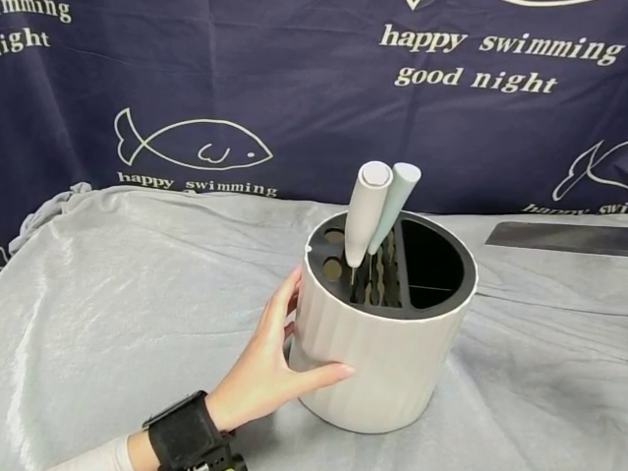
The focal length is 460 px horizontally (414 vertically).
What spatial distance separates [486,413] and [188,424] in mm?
318

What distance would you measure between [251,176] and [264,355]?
0.36m

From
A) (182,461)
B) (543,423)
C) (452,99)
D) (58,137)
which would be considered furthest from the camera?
(58,137)

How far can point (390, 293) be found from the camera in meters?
0.38

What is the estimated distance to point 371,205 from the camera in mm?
333

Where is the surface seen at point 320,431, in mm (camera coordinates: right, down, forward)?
(5, 218, 483)

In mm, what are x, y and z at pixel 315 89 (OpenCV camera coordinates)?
(2, -202, 556)

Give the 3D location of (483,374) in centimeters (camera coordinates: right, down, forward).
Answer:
(19.1, 17.3, 54.9)

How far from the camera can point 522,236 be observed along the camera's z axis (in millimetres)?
427

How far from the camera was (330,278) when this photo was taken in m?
0.38

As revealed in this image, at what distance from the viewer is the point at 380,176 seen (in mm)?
295

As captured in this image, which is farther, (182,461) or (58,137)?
(58,137)

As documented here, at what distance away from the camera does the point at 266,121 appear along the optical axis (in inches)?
23.43

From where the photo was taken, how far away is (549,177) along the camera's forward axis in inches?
25.70

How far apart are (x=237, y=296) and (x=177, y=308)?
0.257ft

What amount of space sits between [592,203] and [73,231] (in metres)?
0.78

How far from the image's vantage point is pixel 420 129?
598mm

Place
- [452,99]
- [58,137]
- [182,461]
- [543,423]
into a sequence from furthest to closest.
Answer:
1. [58,137]
2. [452,99]
3. [543,423]
4. [182,461]

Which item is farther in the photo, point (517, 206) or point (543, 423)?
point (517, 206)

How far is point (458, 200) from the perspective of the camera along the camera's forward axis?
709 millimetres

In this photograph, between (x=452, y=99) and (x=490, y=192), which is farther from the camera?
(x=490, y=192)

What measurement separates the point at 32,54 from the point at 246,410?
0.57 meters

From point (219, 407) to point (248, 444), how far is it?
0.11 meters
